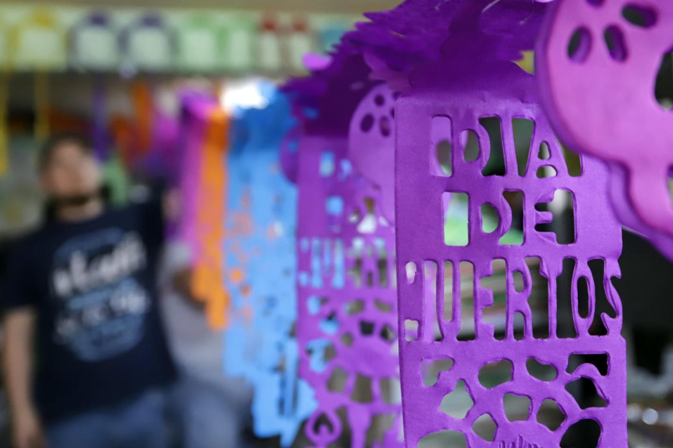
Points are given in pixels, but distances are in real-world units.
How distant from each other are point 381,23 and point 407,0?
6cm

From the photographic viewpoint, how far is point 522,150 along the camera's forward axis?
1408 millimetres

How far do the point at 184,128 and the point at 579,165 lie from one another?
4.17 feet

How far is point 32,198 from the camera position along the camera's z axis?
2.58 metres

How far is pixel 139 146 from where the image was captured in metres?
2.62

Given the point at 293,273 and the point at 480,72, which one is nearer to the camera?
the point at 480,72

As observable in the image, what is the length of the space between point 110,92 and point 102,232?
929 millimetres

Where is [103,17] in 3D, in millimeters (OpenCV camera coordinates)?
(-973, -866, 2774)

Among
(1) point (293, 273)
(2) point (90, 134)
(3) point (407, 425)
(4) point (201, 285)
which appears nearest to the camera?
(3) point (407, 425)

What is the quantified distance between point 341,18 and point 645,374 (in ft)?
6.32

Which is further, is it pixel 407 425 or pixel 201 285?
pixel 201 285

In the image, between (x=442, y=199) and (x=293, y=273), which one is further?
(x=293, y=273)

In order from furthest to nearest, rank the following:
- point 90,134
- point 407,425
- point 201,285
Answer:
1. point 90,134
2. point 201,285
3. point 407,425

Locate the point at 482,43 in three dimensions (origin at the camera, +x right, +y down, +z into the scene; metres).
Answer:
(0.11, -0.14, 0.50)

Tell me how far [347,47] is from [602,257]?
315 mm

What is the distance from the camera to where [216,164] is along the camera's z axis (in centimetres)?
155

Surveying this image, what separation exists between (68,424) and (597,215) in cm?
164

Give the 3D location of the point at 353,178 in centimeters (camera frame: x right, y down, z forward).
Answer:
(2, -6, 86)

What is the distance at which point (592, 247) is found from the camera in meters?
0.51

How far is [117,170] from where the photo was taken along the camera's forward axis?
257 cm

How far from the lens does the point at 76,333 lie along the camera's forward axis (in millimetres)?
1778

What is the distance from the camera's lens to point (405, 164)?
0.50 metres

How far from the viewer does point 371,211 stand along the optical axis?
91 centimetres
